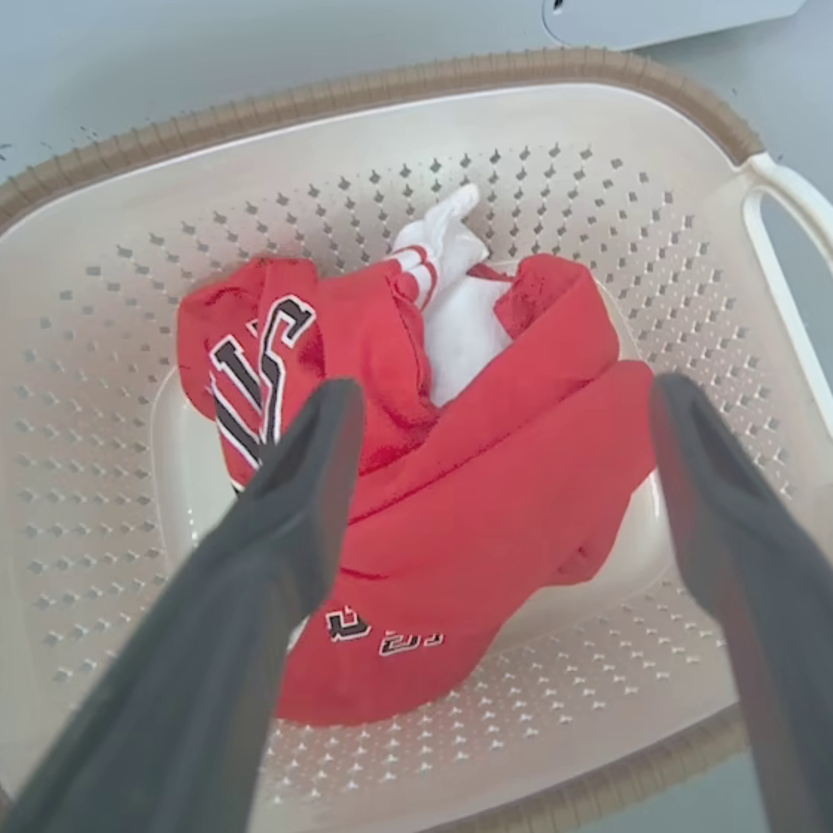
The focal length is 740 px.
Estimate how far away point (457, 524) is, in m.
0.287
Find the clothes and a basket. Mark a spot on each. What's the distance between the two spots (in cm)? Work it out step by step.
Clothes: at (481, 491), depth ≈ 28.9 cm
Basket: at (66, 433), depth ≈ 29.8 cm
Difference in the image plane ≈ 17.1 cm
Depth difference = 29.8 - 28.9 = 0.9 cm
Straight-line distance = sqrt(difference in the image plane^2 + depth difference^2) = sqrt(17.1^2 + 0.9^2) = 17.1 cm
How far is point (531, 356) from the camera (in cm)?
30.4
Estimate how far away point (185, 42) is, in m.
0.304
